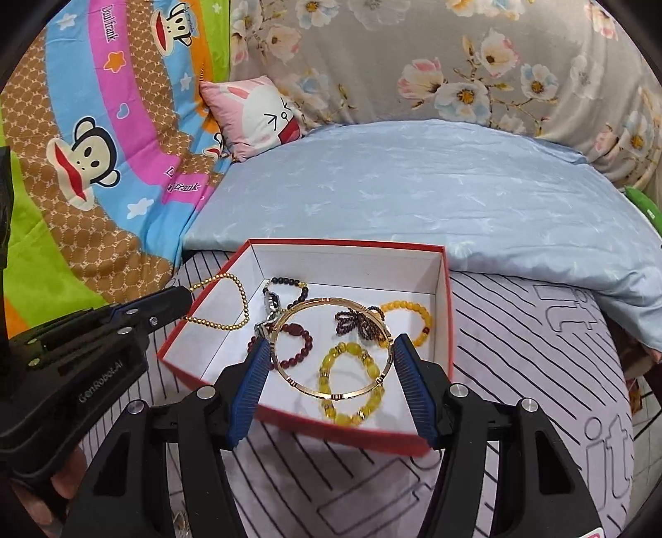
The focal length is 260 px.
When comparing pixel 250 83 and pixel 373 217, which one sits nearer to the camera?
pixel 373 217

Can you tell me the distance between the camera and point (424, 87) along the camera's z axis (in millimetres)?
716

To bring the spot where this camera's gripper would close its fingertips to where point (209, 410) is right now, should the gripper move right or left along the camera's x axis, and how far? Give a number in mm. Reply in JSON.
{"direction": "left", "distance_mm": 40}

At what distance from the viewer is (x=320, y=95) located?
85.0cm

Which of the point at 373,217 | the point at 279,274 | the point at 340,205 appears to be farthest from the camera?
the point at 340,205

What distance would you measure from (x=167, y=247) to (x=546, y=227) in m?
0.650

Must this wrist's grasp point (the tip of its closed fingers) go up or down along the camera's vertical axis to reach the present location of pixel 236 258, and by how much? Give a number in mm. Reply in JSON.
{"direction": "up", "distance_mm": 61}

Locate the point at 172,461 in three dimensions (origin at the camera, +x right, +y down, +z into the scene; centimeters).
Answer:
(-15.0, 17.2, 16.0)

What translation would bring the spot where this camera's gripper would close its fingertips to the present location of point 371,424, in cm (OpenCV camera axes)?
(3.0, 8.0, 5.2)

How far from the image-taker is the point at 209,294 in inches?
9.75

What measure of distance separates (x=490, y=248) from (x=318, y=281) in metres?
0.218

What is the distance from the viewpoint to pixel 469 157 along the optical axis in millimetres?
554

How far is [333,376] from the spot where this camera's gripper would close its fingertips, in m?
0.104

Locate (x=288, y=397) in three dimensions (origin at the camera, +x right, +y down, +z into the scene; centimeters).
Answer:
(-4.0, 10.6, 21.1)

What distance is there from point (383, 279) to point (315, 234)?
0.116 m

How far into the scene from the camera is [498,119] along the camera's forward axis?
698 millimetres

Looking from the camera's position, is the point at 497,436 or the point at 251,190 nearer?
the point at 497,436

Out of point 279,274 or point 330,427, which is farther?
point 279,274

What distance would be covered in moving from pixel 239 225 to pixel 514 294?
413 millimetres

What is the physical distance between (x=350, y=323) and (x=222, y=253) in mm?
268

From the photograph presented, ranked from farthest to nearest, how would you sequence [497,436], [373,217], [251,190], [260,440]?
[251,190]
[373,217]
[260,440]
[497,436]

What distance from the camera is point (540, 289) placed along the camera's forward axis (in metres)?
0.247

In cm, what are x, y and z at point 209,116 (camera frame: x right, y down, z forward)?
(-43.8, -58.0, 70.9)

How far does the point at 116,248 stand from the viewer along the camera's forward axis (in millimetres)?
344

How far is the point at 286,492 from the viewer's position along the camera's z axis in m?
0.143

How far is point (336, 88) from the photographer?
0.811 meters

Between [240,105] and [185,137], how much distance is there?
0.245m
